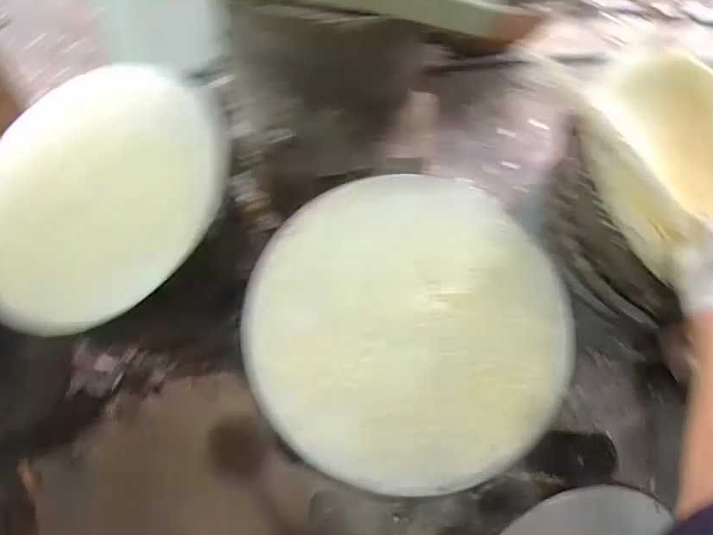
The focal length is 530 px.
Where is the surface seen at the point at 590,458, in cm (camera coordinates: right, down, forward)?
(40.2, 31.0, 79.0)

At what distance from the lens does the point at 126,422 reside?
1187mm

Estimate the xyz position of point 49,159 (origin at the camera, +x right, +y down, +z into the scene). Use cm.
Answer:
(-37.7, -15.4, 57.1)

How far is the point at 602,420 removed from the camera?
1347mm

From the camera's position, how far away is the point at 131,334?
3.190ft

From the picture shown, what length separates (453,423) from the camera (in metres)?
0.559

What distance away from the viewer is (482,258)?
64.1 centimetres

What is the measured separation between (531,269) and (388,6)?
384 mm

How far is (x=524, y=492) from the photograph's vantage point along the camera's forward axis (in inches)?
25.84

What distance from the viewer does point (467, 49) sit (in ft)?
5.248

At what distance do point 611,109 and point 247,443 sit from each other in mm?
1055

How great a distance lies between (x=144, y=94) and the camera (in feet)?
2.055

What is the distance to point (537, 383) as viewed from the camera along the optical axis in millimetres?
591

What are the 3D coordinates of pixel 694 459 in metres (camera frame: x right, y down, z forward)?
(0.289, 0.147, 0.358)
